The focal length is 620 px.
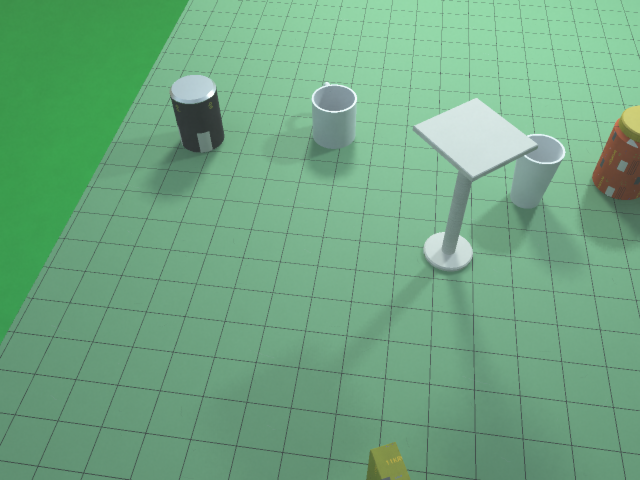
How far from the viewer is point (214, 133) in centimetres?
102.2

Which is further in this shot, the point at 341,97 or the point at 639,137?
the point at 341,97

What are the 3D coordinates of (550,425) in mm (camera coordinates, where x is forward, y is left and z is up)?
(728, -272, -219)

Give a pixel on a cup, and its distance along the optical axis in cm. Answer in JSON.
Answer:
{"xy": [535, 172], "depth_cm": 88.5}

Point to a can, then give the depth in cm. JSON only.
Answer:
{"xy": [197, 113], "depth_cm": 97.6}

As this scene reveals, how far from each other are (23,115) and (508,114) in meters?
1.885

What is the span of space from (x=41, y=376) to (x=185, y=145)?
439 millimetres

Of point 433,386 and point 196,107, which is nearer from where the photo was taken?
point 433,386

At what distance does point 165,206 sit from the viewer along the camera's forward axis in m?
0.965

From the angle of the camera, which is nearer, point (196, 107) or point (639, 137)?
point (639, 137)

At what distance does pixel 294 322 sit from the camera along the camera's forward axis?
824mm

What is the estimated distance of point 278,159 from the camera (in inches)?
40.60

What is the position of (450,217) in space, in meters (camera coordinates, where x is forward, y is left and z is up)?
(0.832, -0.176, 0.030)

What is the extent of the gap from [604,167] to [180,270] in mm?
655

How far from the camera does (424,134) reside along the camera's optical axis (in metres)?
0.730

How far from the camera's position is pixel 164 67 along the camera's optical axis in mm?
1206

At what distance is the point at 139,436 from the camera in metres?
0.725

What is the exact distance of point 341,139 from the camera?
40.68 inches

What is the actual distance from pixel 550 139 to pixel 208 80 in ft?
1.757
